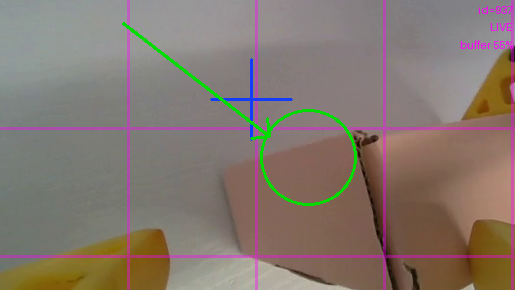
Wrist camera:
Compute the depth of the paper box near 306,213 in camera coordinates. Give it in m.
0.114 m

